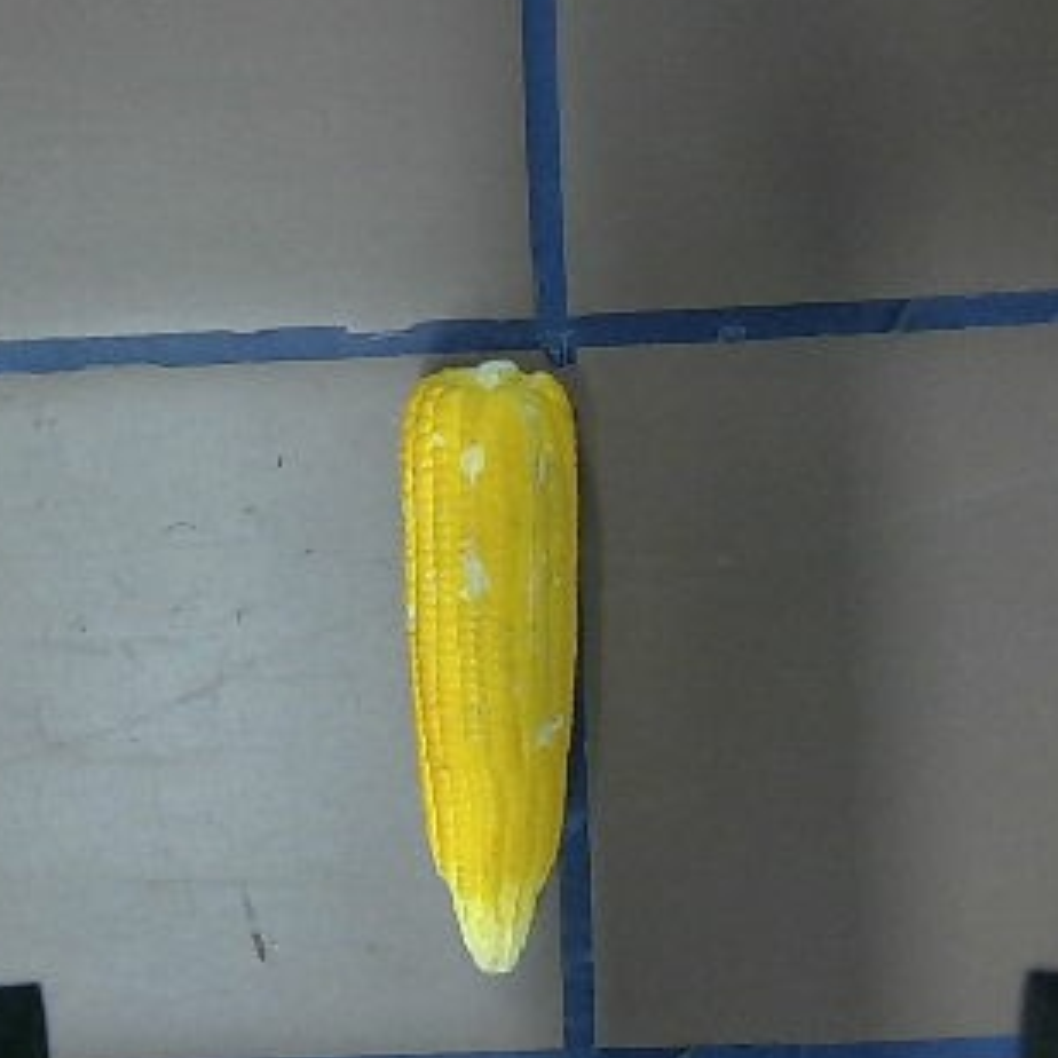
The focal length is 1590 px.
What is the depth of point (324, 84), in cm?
46.6
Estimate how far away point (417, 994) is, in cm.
51.3
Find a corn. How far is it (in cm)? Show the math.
Location: (492, 458)
Opposite edges: (489, 365), (489, 970)
Size in pixels = 970 - 365 = 605 px
Real size ≈ 17.9 cm
Distance from the camera = focal length * real size / size in pixels = 1590 * 17.9 / 605 = 47.0 cm
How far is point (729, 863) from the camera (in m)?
0.503
